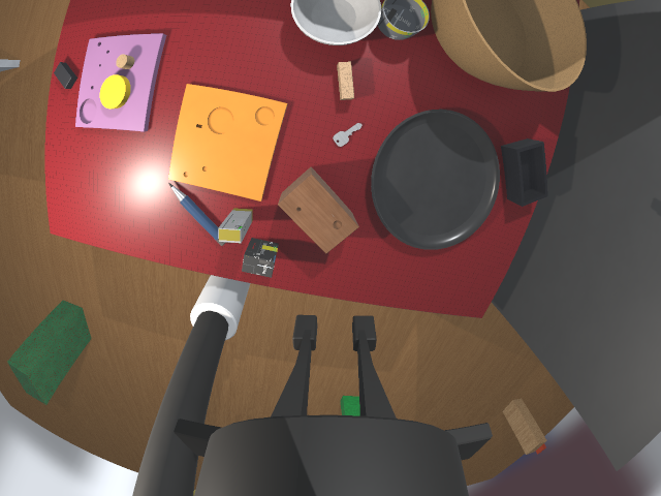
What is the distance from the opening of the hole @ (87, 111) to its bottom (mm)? 8
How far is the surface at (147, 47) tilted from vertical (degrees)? 90
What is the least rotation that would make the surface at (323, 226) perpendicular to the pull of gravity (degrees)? 0
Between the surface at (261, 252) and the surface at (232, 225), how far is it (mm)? 67
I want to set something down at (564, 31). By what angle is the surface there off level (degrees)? 86
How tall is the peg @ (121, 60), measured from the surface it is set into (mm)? 21
